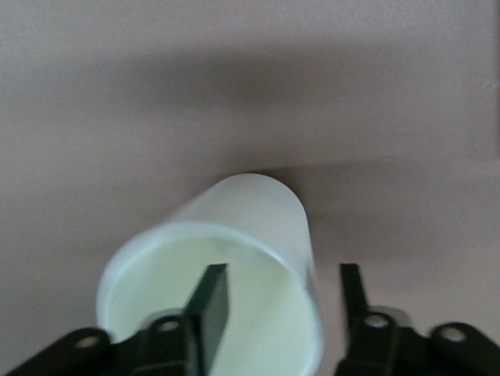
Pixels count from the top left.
Question: Report the cup @ (x=246, y=224)'s offset above or below the gripper's aim line in the gripper frame.
a: down 2.9 cm
b: up 2.9 cm
Answer: b

Question: State whether the cup @ (x=246, y=224) appears left or right of the gripper.
a: right
b: left
Answer: b

